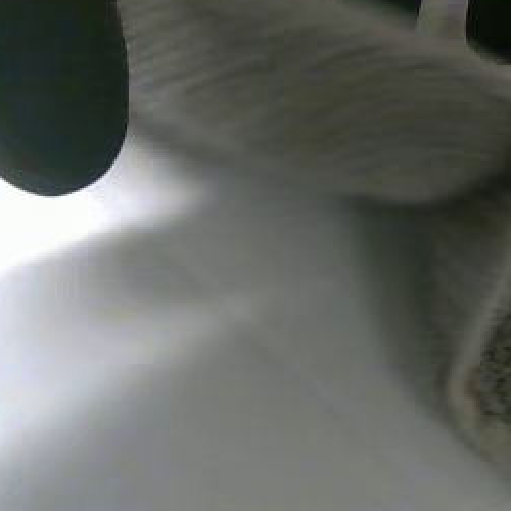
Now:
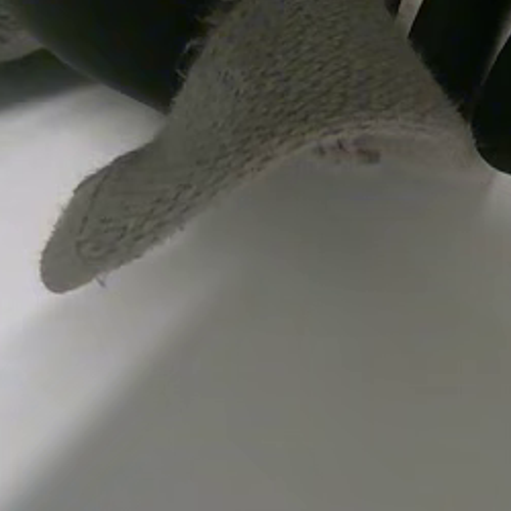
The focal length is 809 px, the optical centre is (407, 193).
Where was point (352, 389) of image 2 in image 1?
out of view
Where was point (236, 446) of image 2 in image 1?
out of view
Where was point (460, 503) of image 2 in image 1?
out of view
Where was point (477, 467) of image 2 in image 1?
out of view
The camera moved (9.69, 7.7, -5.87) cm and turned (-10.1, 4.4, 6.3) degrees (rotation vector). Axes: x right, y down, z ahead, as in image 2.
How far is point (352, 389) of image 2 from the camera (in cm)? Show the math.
Same point in image 1: out of view, so can't triangulate
Depth by eye: about 15.6 cm
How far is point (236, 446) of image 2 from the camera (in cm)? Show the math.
Same point in image 1: out of view, so can't triangulate
Depth by eye: about 14.0 cm
